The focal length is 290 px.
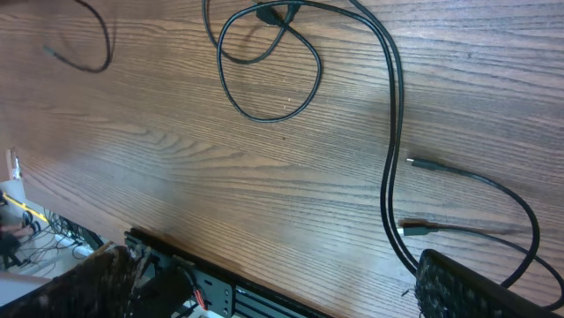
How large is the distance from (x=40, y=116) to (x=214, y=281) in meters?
0.510

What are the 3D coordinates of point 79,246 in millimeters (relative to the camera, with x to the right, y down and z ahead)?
(-1800, 799, 2549)

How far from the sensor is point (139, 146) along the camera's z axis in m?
0.478

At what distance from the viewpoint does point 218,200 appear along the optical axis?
0.430m

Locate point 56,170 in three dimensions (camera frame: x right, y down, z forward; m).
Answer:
(-0.490, 0.028, 0.623)

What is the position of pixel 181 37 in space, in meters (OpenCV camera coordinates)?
(-0.132, -0.162, 0.383)

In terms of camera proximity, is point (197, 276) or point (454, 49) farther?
point (197, 276)

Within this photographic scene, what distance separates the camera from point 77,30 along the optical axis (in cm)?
47.5

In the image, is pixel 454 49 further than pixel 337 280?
No

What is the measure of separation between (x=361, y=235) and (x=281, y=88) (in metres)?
0.200

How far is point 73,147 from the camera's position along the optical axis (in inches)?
22.45

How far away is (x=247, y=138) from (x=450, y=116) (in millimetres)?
233

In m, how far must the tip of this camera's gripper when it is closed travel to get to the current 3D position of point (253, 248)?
0.347

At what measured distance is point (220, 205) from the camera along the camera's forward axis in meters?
0.431

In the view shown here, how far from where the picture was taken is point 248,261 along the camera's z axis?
0.436 meters

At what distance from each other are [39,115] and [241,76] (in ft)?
1.698

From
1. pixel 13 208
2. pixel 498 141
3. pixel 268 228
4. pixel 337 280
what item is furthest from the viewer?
pixel 13 208

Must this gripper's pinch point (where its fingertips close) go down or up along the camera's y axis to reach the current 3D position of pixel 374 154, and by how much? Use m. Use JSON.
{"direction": "up", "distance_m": 0.039}

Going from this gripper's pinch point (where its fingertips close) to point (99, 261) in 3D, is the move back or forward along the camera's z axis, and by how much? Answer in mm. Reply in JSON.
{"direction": "back", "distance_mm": 18}

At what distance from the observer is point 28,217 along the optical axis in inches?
110.99

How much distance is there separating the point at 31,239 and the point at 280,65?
11.507ft

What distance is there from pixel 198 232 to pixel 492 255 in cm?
39.3

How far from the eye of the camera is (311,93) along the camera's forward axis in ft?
1.057

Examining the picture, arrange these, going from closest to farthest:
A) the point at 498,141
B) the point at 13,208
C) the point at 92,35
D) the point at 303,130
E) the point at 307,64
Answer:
the point at 498,141
the point at 307,64
the point at 303,130
the point at 92,35
the point at 13,208

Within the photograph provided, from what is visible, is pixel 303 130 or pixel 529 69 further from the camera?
pixel 303 130

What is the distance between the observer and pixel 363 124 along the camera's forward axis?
0.308 metres

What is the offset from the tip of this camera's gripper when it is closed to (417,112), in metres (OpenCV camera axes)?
(0.137, -0.080, 0.188)
